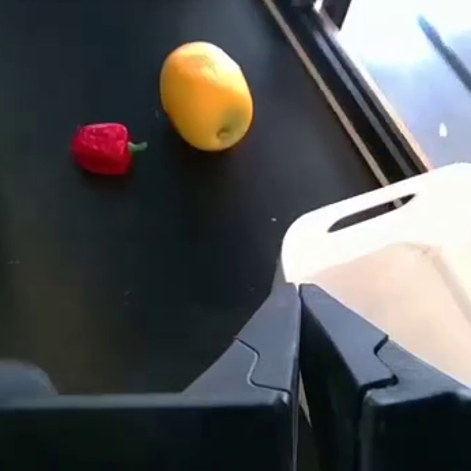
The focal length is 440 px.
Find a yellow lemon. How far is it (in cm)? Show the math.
Pixel: (204, 87)
Edges: (180, 46), (230, 146)
Span in the image = √((230 − 180)² + (146 − 46)²) = 112 px
Real span ≈ 7.1 cm
Depth = focal length × real span ÷ span in the image = 440 × 7.1 ÷ 112 = 27.9 cm
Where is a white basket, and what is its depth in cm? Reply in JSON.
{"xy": [449, 268], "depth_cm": 28.8}
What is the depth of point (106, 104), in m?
0.315
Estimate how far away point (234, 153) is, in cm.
31.6
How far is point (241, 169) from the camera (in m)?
0.310
